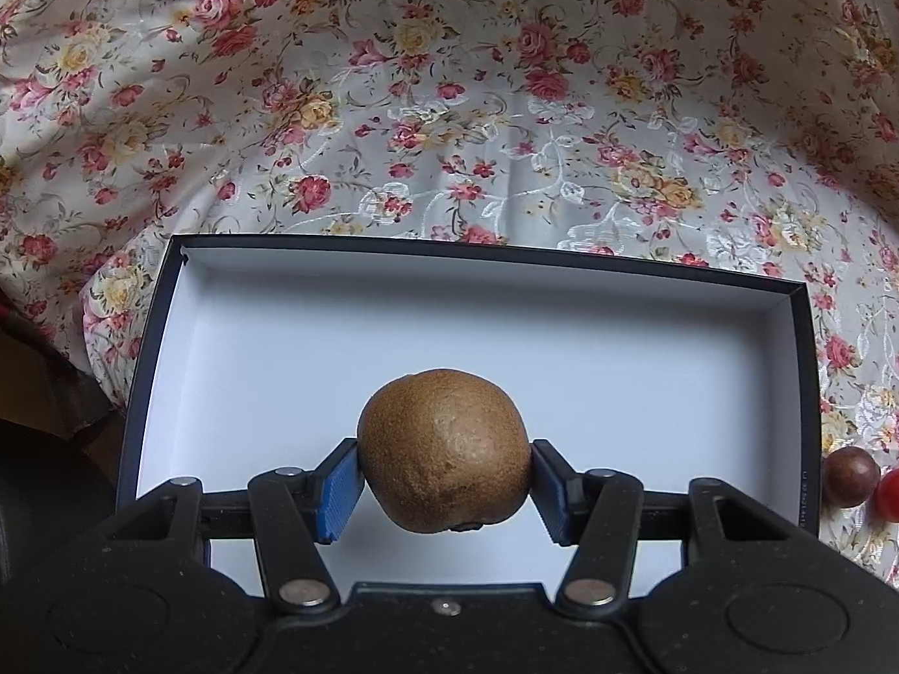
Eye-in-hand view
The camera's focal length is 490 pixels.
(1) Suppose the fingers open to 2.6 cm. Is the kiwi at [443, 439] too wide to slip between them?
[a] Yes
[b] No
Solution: [a] Yes
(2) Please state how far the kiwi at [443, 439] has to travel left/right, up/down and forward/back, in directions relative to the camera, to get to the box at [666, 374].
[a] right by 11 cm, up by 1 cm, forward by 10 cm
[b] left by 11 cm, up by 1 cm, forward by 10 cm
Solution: [a] right by 11 cm, up by 1 cm, forward by 10 cm
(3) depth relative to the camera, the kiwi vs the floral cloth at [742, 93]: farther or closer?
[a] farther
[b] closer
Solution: [b] closer
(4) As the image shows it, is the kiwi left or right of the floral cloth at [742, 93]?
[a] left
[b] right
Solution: [a] left
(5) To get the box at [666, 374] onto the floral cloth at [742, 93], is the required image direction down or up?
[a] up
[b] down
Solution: [a] up
